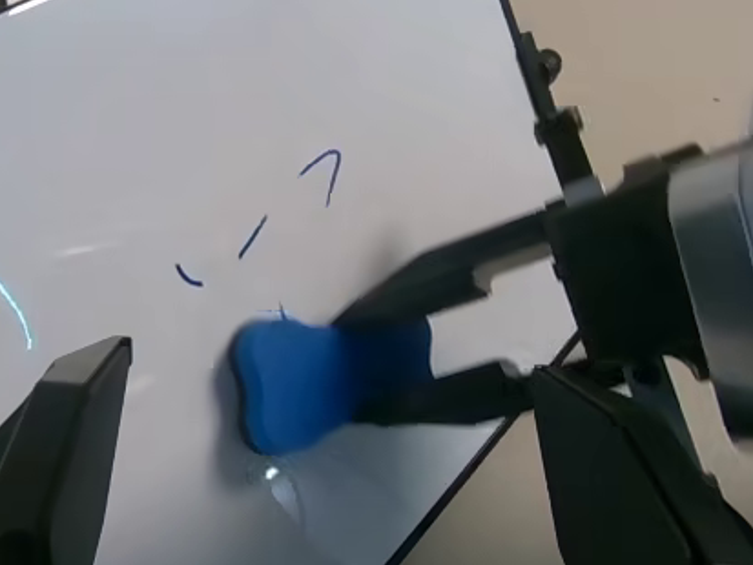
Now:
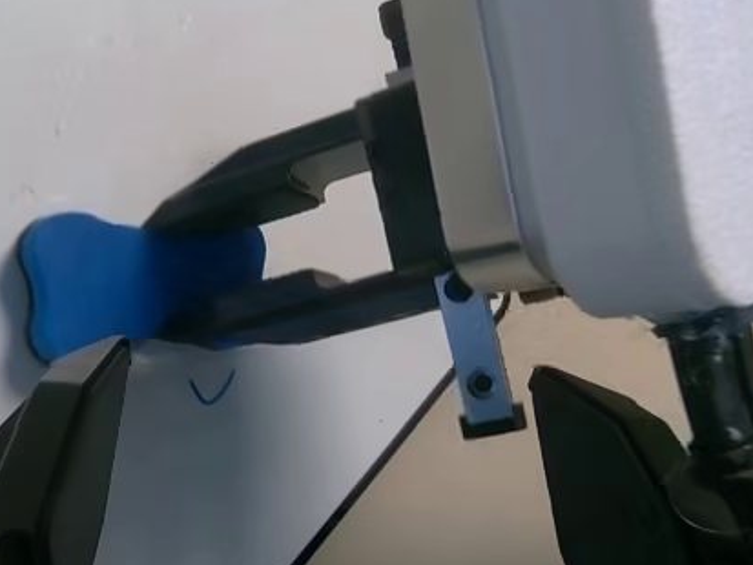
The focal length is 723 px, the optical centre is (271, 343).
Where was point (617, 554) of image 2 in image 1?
on the gripper
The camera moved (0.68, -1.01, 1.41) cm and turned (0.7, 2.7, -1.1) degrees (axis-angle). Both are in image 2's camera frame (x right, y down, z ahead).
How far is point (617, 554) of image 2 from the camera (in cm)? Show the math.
Same point in image 1: it moves with the camera, so can't triangulate
Depth by eye ≈ 9.8 cm
